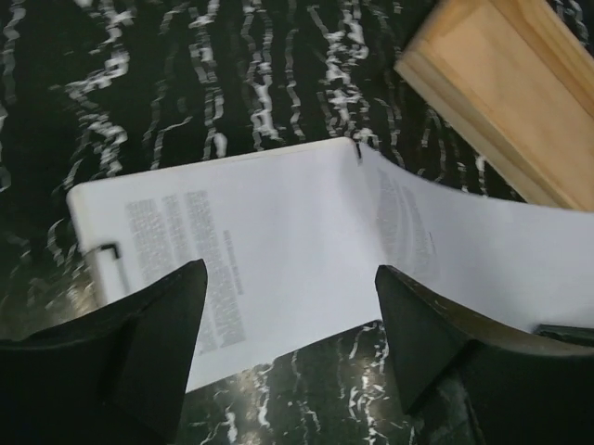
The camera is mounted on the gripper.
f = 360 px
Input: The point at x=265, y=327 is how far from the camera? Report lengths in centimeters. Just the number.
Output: 38.1
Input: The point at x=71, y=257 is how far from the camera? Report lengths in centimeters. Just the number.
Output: 32.7
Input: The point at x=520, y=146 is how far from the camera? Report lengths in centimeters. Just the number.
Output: 48.2
